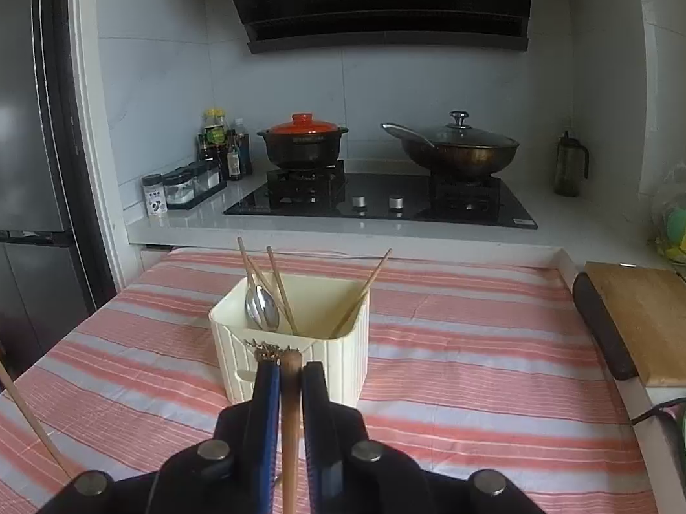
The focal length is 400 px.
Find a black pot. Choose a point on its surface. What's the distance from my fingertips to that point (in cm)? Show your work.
Where the fingertips would meet: pixel (291, 375), depth ≈ 12.9 cm
Black pot: pixel (310, 144), depth ≈ 100.9 cm
Ahead = object depth - fingertip depth = 100.9 - 12.9 = 88.0 cm
Right of the fingertips ≈ 6.0 cm
Down from the fingertips ≈ -35.6 cm
Straight-line distance = √(ahead² + right² + down²) = √(88.0² + 6.0² + (-35.6)²) = 95.1 cm
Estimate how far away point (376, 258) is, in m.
0.807
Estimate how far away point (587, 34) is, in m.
0.762
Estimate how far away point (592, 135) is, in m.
0.853
